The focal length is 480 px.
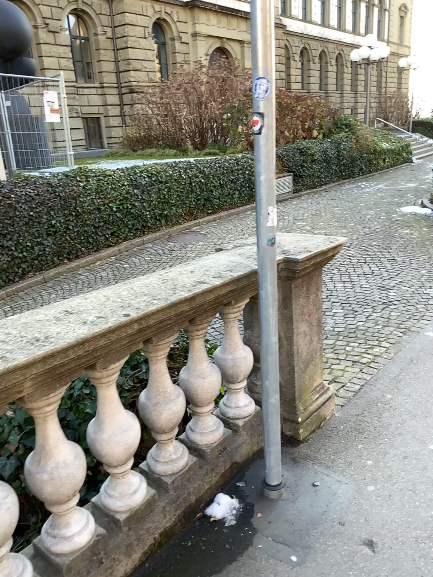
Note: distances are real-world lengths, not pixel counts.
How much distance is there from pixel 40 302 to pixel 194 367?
78 cm

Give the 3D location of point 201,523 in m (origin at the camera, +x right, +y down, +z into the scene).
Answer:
(-0.06, 1.04, 2.05)

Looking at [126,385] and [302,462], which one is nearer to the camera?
[126,385]

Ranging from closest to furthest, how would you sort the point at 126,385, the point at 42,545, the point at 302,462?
the point at 42,545 → the point at 126,385 → the point at 302,462

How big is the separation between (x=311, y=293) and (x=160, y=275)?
3.34 feet

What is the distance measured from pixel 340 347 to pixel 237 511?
6.73ft

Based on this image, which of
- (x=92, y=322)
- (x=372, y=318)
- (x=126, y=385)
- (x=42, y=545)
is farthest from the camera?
(x=372, y=318)

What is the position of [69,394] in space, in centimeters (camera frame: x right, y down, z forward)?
(-66, 51, 215)

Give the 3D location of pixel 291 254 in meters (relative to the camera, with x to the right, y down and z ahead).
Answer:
(0.37, -0.14, 2.37)

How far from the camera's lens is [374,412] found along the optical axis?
2.86 meters

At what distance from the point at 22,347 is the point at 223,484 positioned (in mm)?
1335

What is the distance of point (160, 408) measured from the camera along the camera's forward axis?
196 cm

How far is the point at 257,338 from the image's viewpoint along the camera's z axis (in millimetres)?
2543

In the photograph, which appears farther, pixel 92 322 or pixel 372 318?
pixel 372 318

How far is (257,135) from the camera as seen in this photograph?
1683 millimetres

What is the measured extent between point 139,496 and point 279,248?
130 cm

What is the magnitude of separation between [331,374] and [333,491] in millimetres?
1238

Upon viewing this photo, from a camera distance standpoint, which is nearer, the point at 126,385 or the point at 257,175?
the point at 257,175

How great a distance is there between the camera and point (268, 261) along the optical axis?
2012mm

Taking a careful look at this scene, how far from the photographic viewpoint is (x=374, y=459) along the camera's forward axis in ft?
7.97

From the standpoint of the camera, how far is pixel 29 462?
1535mm

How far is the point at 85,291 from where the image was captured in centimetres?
175

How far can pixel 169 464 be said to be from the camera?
80.1 inches
